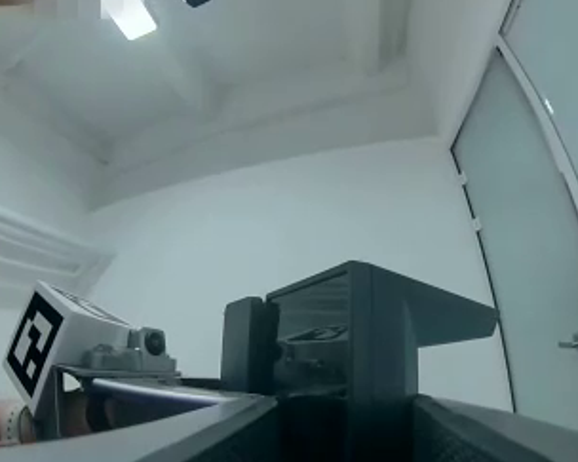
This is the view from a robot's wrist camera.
Q1. What is the direct line distance between the point at (x=480, y=396) and the point at (x=561, y=194)?
A. 1.28 m B. 0.85 m
A1. A

Q2. What is the direct line distance between the point at (x=371, y=154) and the point at (x=160, y=170)?
A. 2.71 m B. 1.87 m
A2. B

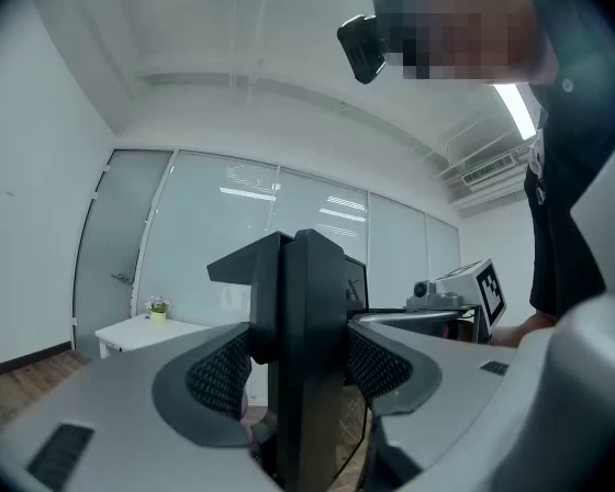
Q3. What is the direct line distance between the point at (x=241, y=232) and the point at (x=149, y=301)?
A. 1.81 m B. 0.96 m
A3. B

Q4. What is the direct line distance between the point at (x=417, y=278) and the point at (x=190, y=294)?
A. 2.54 m B. 1.44 m
A4. A

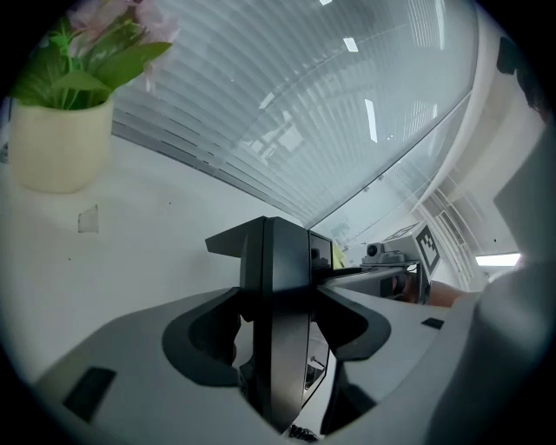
Q5. What is the direct line distance between the point at (x=297, y=139) and the point at (x=259, y=109)?
A. 0.12 m B. 0.07 m C. 0.22 m
A5. A

Q6. What is the direct line distance between the point at (x=228, y=190) and the point at (x=169, y=149)?
A. 0.08 m B. 0.16 m
A6. B

